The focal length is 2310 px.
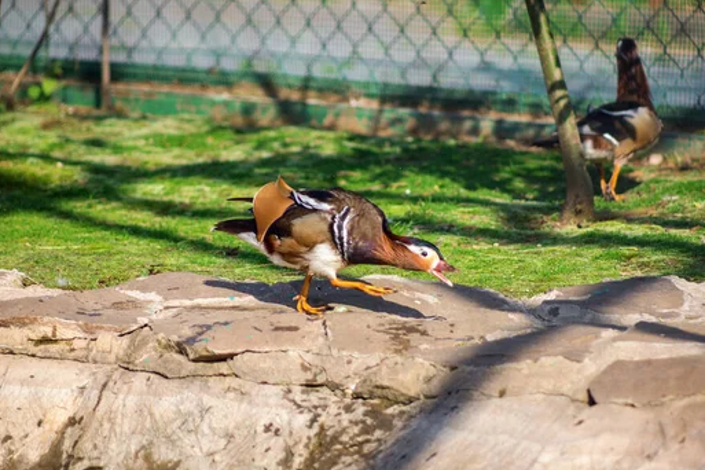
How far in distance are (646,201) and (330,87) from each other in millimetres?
6020

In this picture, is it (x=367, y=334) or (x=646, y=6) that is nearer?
(x=367, y=334)

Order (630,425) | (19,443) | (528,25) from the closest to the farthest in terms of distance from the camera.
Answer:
(630,425)
(19,443)
(528,25)

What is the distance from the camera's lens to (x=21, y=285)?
1075 cm

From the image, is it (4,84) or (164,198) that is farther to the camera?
(4,84)

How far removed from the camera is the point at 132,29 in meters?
22.2

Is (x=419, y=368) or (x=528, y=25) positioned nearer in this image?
(x=419, y=368)

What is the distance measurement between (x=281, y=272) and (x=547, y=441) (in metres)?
5.00

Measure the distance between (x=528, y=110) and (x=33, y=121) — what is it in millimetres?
4565

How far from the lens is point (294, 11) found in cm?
2125

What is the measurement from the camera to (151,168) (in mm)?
17938

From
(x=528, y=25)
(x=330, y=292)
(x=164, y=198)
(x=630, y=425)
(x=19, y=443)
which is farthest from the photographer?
(x=528, y=25)

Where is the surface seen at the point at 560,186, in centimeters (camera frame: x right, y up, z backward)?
(154, 36, -1714)

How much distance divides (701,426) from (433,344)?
184 cm

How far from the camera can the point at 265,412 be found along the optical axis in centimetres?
850

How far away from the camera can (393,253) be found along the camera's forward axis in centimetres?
953

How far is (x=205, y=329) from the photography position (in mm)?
9203

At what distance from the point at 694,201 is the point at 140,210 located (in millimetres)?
3682

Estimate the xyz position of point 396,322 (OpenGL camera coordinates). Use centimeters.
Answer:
(18, -36, -948)

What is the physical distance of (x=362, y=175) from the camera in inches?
682

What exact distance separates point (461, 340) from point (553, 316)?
3.24 feet

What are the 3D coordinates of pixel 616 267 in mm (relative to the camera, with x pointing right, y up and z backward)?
(1402, -172, -12257)

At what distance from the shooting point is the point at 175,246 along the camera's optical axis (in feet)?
44.3
